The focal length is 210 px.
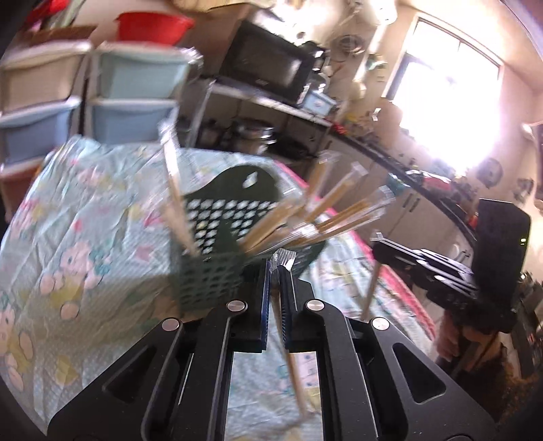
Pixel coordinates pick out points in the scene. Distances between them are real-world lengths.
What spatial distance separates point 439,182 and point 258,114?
1.437 metres

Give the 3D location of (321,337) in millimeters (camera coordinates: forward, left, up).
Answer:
(63, -18, -42)

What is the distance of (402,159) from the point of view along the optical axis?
169.4 centimetres

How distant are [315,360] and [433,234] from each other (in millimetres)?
1543

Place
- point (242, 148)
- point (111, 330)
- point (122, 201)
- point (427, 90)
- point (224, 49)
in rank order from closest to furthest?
1. point (111, 330)
2. point (122, 201)
3. point (224, 49)
4. point (242, 148)
5. point (427, 90)

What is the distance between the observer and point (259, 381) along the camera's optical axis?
17.9cm

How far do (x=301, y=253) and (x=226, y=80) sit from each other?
696mm

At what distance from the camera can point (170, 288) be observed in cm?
23.4

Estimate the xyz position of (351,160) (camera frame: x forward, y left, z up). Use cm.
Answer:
(149.9, -62.5, 43.5)

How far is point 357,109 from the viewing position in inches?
68.73

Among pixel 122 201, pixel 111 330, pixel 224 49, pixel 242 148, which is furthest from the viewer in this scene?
pixel 242 148

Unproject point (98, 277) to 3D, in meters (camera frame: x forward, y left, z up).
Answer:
(0.190, 0.219, -0.078)

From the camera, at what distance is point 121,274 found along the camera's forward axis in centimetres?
21.3

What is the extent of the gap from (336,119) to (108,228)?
1938 millimetres

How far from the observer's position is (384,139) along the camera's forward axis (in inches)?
68.51

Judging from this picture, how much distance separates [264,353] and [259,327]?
0.188 meters

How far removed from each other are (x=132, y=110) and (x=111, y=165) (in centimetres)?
23.0

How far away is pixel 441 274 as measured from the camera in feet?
0.399

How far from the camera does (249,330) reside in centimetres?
6.8

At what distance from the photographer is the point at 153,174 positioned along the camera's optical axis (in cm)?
41.3

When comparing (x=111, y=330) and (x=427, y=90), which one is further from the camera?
(x=427, y=90)

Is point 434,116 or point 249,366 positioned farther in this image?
point 434,116
